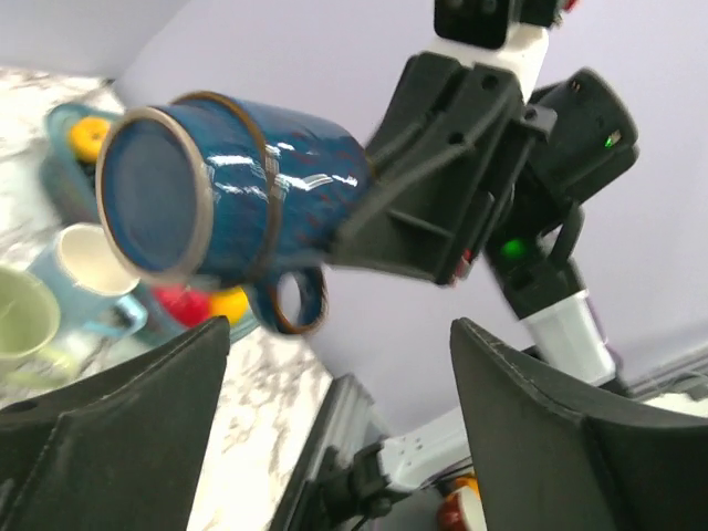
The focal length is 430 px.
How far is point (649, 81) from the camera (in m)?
0.64
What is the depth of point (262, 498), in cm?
58.4
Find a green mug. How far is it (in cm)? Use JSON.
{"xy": [30, 315], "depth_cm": 39.1}
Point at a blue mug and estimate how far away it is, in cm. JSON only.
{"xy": [225, 193], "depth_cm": 11.8}
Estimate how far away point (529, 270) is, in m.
0.31
